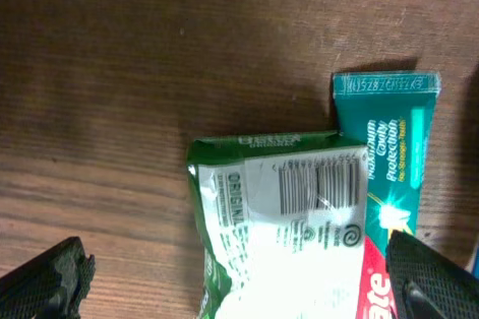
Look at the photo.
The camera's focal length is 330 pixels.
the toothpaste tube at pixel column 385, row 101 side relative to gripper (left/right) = Right
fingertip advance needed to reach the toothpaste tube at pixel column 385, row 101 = 40 millimetres
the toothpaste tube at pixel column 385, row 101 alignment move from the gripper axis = Right: 58 millimetres, then up: 33 millimetres
